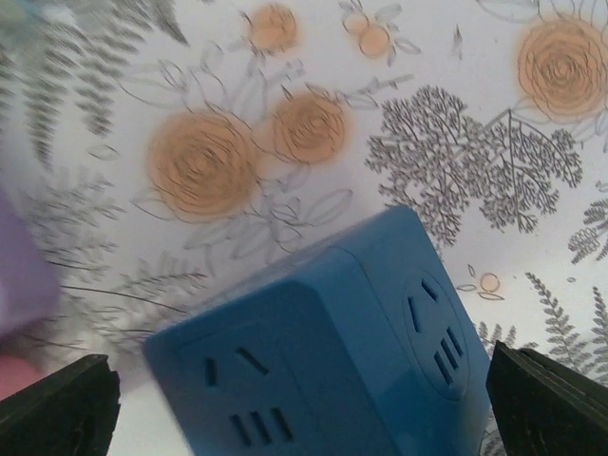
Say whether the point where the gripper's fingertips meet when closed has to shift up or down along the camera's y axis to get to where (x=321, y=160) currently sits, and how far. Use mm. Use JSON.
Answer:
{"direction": "up", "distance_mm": 60}

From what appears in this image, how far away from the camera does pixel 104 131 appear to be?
0.146 m

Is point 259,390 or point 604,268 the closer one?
point 259,390

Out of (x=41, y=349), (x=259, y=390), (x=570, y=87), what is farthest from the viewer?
(x=570, y=87)

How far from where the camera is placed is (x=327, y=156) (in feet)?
0.500

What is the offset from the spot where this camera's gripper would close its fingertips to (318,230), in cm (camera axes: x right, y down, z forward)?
(0.4, -3.4, 5.6)

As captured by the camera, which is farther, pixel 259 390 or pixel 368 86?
pixel 368 86

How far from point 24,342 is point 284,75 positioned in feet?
0.437

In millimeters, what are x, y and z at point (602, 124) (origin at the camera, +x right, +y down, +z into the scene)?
(119, -41, 162)

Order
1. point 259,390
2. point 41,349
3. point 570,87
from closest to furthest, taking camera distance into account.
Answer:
point 259,390 < point 41,349 < point 570,87

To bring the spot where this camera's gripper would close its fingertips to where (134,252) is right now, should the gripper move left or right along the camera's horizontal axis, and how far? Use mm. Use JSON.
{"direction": "left", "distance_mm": 63}

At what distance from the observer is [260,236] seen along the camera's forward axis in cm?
14.9

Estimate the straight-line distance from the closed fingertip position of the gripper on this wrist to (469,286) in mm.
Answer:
86

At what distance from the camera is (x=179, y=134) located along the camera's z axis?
14.9 cm

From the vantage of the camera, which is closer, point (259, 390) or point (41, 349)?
point (259, 390)

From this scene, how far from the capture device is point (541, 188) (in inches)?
6.23

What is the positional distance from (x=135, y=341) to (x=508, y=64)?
0.176 metres

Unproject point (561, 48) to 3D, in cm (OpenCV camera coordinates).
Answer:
(10.3, -7.2, 16.2)

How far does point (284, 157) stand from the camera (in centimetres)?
15.1

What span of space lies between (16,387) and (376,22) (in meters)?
0.176

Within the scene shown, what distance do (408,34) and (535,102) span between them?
0.057 m

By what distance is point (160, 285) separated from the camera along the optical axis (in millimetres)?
145

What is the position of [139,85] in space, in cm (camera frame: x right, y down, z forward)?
(-6.0, -5.2, 14.8)

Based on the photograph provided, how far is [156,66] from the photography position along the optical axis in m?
0.149

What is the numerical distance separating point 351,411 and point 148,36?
145mm

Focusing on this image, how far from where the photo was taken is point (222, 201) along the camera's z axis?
0.149m

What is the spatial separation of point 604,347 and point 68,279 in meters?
0.203
